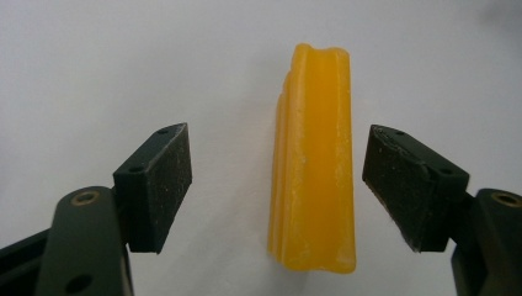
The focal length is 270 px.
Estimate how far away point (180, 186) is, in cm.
9.8
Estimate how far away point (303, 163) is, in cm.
12.1
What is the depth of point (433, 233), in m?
0.076
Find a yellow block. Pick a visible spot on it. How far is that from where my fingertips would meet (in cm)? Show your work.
Where the fingertips would meet: pixel (272, 136), depth ≈ 10.8 cm
Yellow block: pixel (310, 236), depth ≈ 11.1 cm
Forward = object depth − fingertip depth = 11.1 − 10.8 = 0.3 cm
Right of the fingertips ≈ 1.6 cm
Down from the fingertips ≈ 4.1 cm
Total distance = √(forward² + right² + down²) = √(0.3² + 1.6² + 4.1²) = 4.4 cm
